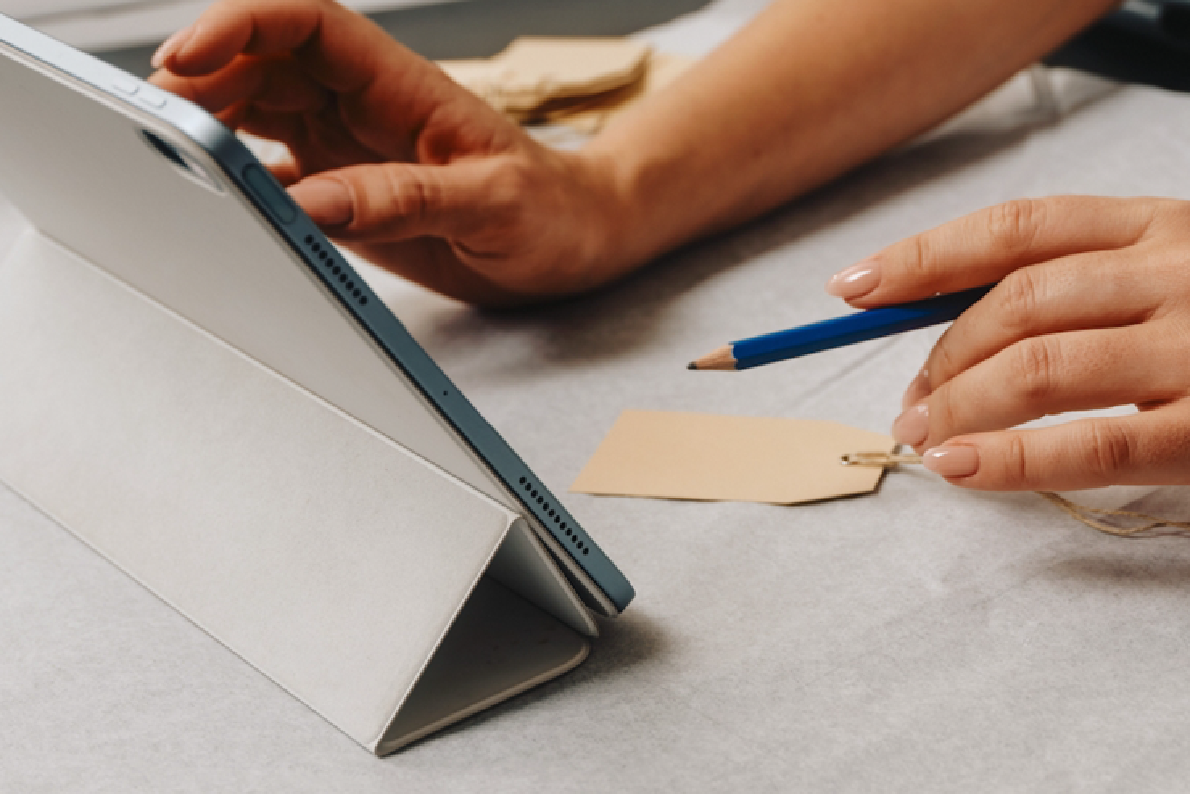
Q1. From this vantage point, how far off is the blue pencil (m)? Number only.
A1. 0.362

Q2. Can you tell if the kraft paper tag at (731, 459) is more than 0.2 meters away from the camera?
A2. Yes

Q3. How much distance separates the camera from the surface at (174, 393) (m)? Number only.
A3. 0.365

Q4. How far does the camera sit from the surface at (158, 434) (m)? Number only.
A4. 0.365

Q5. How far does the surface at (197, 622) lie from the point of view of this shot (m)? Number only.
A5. 0.344

